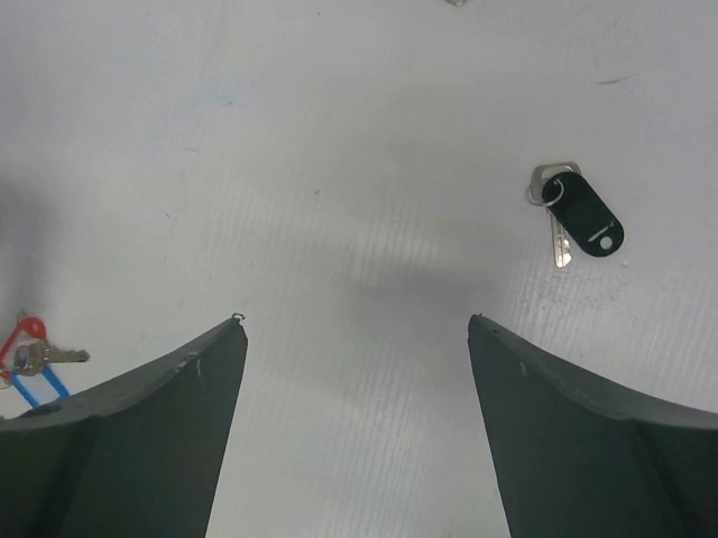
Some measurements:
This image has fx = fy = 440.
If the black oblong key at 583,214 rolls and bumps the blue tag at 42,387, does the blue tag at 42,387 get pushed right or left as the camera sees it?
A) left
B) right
A) left
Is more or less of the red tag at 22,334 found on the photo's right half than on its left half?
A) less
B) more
A) less
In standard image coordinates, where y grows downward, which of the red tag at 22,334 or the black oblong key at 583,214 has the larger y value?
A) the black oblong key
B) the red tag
B) the red tag
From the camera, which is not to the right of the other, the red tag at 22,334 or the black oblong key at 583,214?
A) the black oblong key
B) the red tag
B) the red tag
